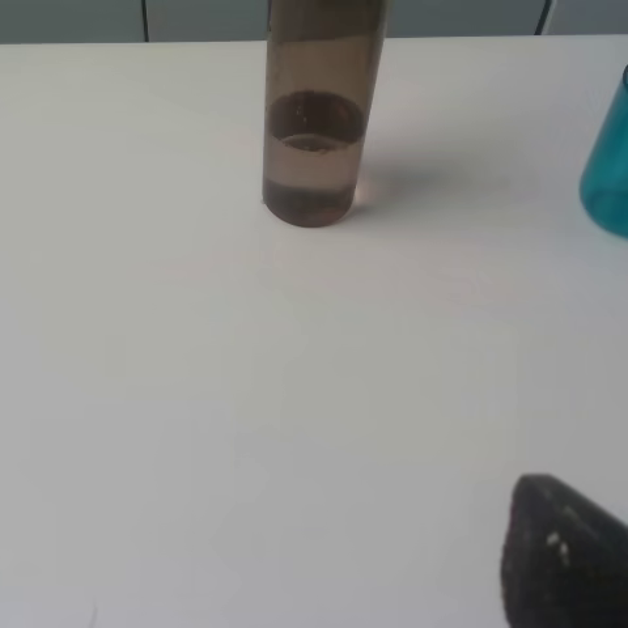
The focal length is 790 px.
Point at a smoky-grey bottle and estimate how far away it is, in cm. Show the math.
Location: (323, 42)
Edges: (266, 108), (368, 115)
Apparent size = √((368 − 266)² + (115 − 108)²) = 102 px
Actual size ≈ 5.9 cm
Distance = focal length × actual size ÷ apparent size = 790 × 5.9 ÷ 102 = 45.7 cm
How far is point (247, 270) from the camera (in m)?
0.483
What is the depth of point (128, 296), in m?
0.468
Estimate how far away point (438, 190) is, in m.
0.534
